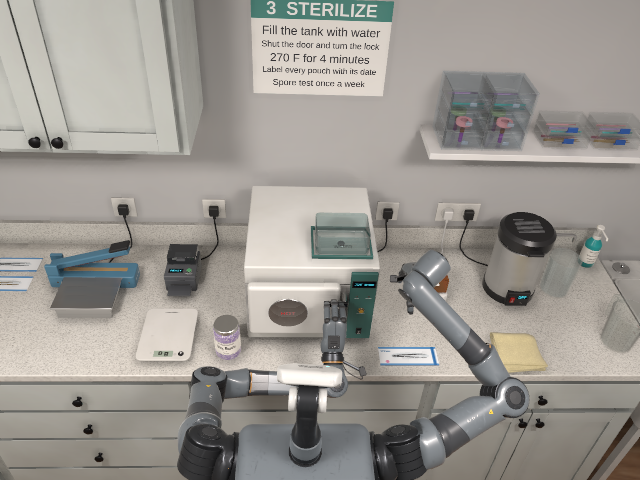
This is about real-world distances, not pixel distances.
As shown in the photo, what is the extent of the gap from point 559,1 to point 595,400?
4.217ft

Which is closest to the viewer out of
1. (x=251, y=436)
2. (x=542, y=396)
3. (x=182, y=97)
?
(x=251, y=436)

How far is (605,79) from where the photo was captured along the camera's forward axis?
1863 millimetres

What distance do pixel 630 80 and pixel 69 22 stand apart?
5.535 feet

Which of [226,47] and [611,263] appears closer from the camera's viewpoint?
[226,47]

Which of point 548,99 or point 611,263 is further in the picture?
point 611,263

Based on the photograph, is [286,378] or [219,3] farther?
[219,3]

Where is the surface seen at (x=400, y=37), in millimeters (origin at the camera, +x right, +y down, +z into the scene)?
(246, -619, 1753)

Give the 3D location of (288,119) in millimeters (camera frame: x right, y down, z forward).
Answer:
(-105, -403, 1918)

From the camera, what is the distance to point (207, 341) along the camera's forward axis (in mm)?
1868

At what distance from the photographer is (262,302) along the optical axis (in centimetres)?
170.9

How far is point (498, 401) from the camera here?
52.05 inches

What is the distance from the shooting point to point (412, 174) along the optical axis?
2076 millimetres

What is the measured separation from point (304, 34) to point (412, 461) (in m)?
1.232

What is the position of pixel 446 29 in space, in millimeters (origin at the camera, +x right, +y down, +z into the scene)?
(384, -640, 1742)

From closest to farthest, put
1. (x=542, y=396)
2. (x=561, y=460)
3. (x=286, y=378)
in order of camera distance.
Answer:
1. (x=286, y=378)
2. (x=542, y=396)
3. (x=561, y=460)

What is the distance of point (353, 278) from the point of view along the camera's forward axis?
5.548 feet

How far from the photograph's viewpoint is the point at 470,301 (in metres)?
2.060

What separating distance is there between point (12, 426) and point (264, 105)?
1.358 metres

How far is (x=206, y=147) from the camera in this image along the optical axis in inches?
77.82

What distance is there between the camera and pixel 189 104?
1619 mm

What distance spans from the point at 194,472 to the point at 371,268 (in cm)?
75.3

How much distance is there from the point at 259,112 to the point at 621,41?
3.809ft
